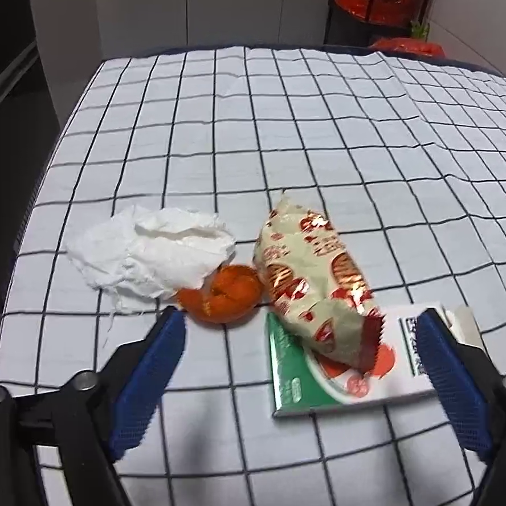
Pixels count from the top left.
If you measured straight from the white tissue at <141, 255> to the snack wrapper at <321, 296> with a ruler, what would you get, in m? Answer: 0.11 metres
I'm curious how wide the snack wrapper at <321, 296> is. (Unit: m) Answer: 0.04 metres
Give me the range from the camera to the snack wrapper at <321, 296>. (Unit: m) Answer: 0.16 metres
